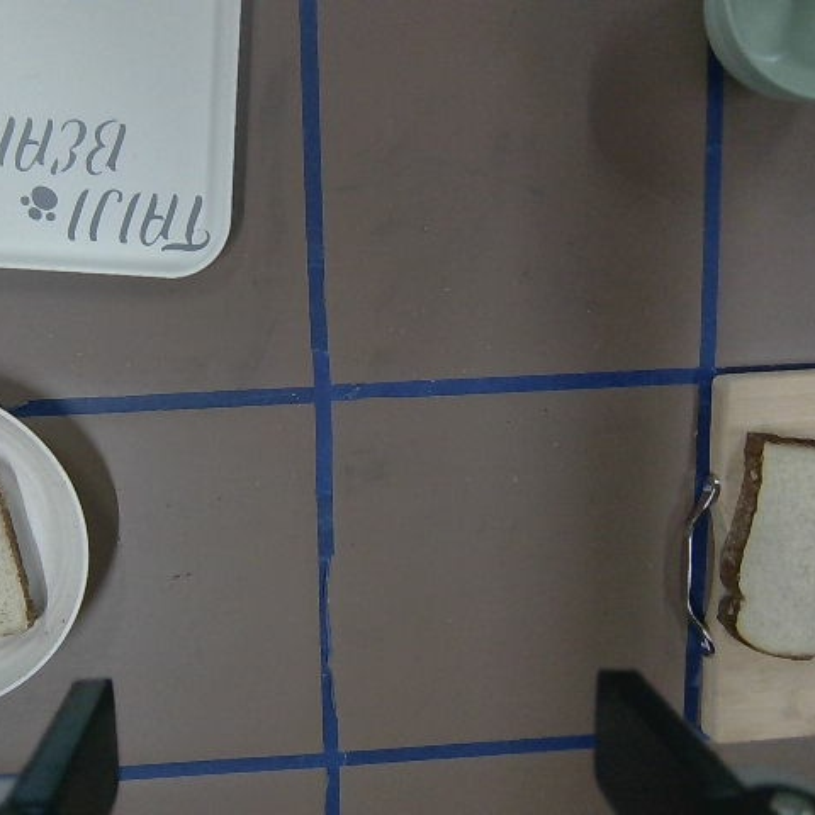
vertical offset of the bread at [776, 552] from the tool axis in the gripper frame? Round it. 6 cm down
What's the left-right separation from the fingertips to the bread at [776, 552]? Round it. 28 cm right
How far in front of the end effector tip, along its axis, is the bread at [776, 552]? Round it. About 31 cm
